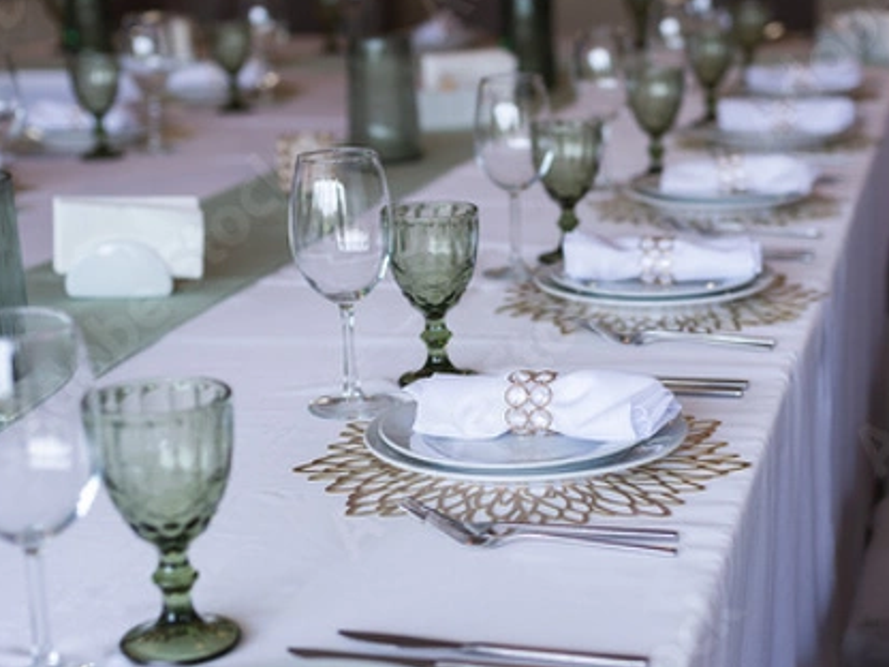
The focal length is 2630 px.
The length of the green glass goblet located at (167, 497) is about seventeen centimetres.
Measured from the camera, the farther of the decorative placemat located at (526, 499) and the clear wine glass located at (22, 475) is the decorative placemat.
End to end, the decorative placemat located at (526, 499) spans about thirty-three centimetres.
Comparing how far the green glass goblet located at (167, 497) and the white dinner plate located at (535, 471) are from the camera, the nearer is the green glass goblet.
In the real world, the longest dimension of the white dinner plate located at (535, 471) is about twenty-three centimetres.
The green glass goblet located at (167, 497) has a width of seven centimetres.
